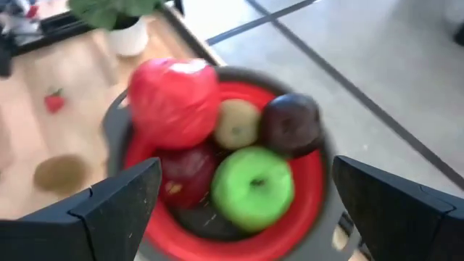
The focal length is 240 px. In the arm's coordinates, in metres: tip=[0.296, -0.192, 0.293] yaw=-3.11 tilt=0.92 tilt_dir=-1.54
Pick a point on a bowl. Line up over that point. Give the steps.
Bowl: at (308, 189)
Where the gripper would land: (243, 217)
Offset right in the image ≈ 0.061 m
Offset up in the image ≈ 0.026 m
Image right, in the arm's axes = (cos(yaw), sin(yaw)) = (cos(-3.11), sin(-3.11)) = (-1.000, -0.032)
Image up, in the arm's axes = (-sin(yaw), cos(yaw)) = (0.032, -1.000)
Move = offset right × image right + offset up × image up = 0.061 × (-1.000, -0.032) + 0.026 × (0.032, -1.000) = (-0.060, -0.028) m
New position = tip + move = (0.296, -0.192) + (-0.060, -0.028) = (0.236, -0.220) m
Length of the move = √((-0.060)² + (-0.028)²) = 0.066 m
Lined up before moving (within 0.02 m)? 0.066 ≥ 0.02, so no
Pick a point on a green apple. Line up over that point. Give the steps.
Green apple: at (252, 183)
Where the gripper would land: (243, 217)
Offset right in the image ≈ 0.008 m
Offset up in the image ≈ 0.028 m
Image right, in the arm's axes = (cos(yaw), sin(yaw)) = (cos(-3.11), sin(-3.11)) = (-1.000, -0.032)
Image up, in the arm's axes = (-sin(yaw), cos(yaw)) = (0.032, -1.000)
Move = offset right × image right + offset up × image up = 0.008 × (-1.000, -0.032) + 0.028 × (0.032, -1.000) = (-0.007, -0.028) m
New position = tip + move = (0.296, -0.192) + (-0.007, -0.028) = (0.289, -0.220) m
Length of the move = √((-0.007)² + (-0.028)²) = 0.029 m
Lined up before moving (within 0.02 m)? 0.029 ≥ 0.02, so no
